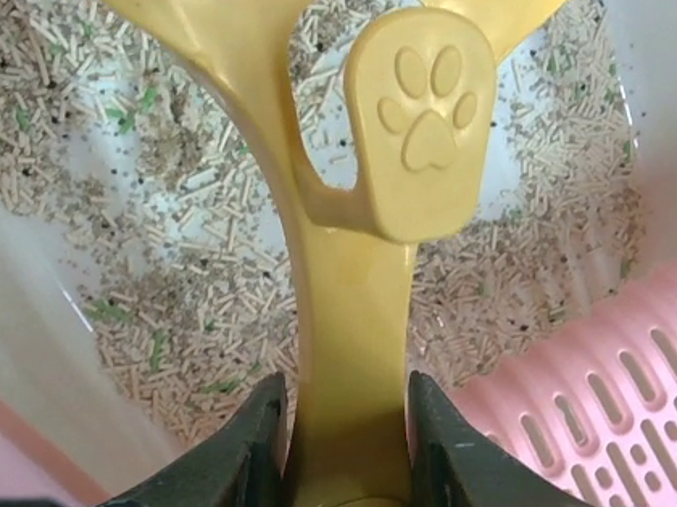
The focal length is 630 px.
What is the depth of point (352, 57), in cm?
7.9
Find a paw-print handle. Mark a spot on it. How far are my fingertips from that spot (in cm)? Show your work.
Where the fingertips would meet: pixel (350, 395), depth ~ 14.9 cm
Paw-print handle: pixel (419, 65), depth ~ 8.0 cm
Ahead = object depth - fingertip depth = 8.0 - 14.9 = -6.9 cm
Right of the fingertips ~ 1.0 cm
Down from the fingertips ~ -5.1 cm
Distance = sqrt(ahead**2 + right**2 + down**2) = sqrt((-6.9)**2 + 1.0**2 + (-5.1)**2) = 8.6 cm
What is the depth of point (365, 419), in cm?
11.7
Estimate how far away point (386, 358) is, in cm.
11.2
